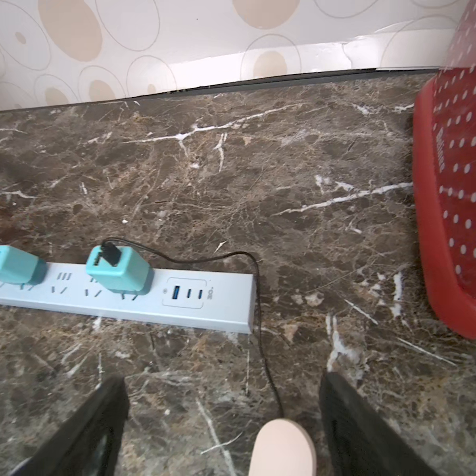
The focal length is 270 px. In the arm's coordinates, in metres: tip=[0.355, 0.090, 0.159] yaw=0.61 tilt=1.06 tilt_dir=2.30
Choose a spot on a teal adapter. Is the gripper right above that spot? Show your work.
Teal adapter: pixel (8, 265)
Where the gripper would land: (261, 409)
Offset right in the image ~ -0.230 m
Offset up in the image ~ 0.109 m
Image right, in the arm's axes = (cos(yaw), sin(yaw)) = (cos(0.61), sin(0.61)) = (0.820, 0.573)
Image up, in the arm's axes = (-sin(yaw), cos(yaw)) = (-0.573, 0.820)
Move = offset right * image right + offset up * image up = -0.230 * (0.820, 0.573) + 0.109 * (-0.573, 0.820) = (-0.251, -0.042) m
Goal = tip + move = (0.355, 0.090) + (-0.251, -0.042) = (0.104, 0.048) m
Length of the move = sqrt((-0.251)**2 + (-0.042)**2) = 0.254 m
Lined up (within 0.02 m)? 0.254 >= 0.02, so no
